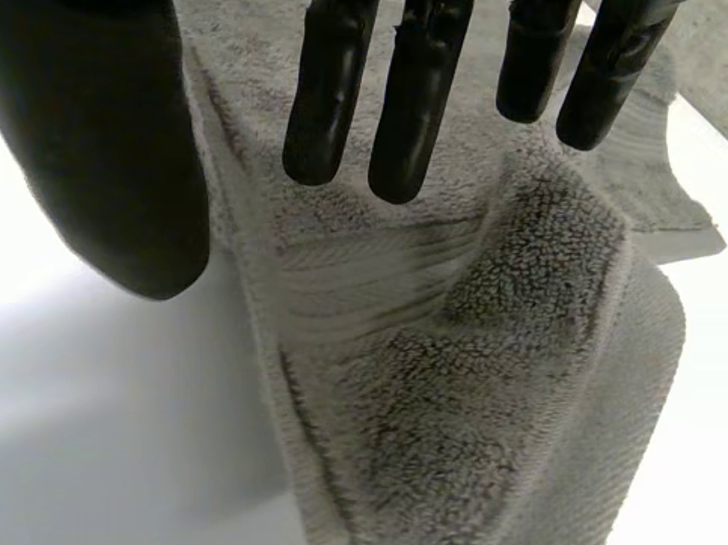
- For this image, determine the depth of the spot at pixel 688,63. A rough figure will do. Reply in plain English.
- The z-distance from the camera to the spot at pixel 688,63 is 0.64 metres.
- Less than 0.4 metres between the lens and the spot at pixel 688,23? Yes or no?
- No.
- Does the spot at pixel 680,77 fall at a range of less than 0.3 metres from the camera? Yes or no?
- No.
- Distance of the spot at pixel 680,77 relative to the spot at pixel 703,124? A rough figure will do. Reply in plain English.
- The straight-line distance between the spot at pixel 703,124 and the spot at pixel 680,77 is 0.07 metres.
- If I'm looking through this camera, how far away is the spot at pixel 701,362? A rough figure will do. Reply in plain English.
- The spot at pixel 701,362 lies at roughly 0.26 metres from the camera.
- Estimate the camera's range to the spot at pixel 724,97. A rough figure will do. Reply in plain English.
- In camera coordinates, the spot at pixel 724,97 has a depth of 0.62 metres.
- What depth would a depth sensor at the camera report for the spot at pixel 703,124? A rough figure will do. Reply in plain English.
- Looking through the camera, the spot at pixel 703,124 is about 0.60 metres away.
